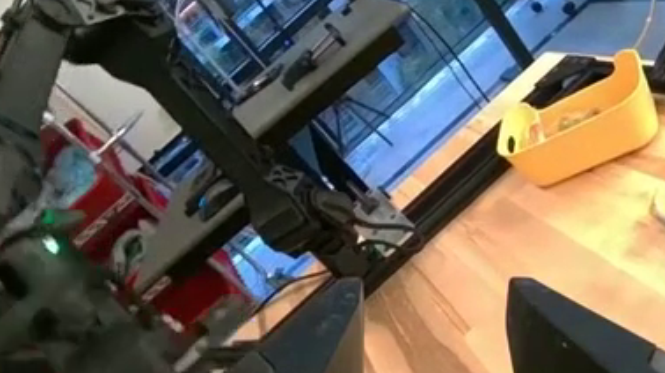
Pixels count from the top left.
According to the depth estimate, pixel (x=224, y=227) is 1.2 m from the camera.
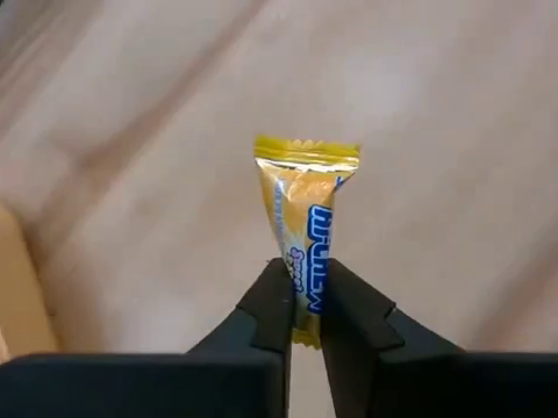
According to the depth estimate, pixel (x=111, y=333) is 0.2 m from the camera.
